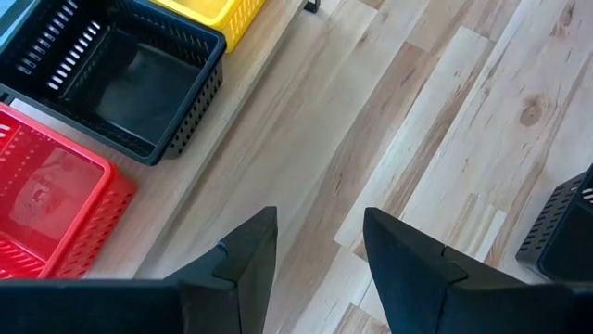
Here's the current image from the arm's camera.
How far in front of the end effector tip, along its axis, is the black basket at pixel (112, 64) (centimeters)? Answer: Something like 22.3 cm.
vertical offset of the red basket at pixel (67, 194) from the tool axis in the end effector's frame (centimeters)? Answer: Move 6.6 cm down.
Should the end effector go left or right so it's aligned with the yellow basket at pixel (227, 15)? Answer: Left, as far as I can tell.
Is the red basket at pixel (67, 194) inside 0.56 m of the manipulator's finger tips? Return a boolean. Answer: True
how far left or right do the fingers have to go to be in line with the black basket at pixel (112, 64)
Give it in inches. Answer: Should be 7.9 in left.
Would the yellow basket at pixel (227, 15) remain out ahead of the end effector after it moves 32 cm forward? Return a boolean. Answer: False
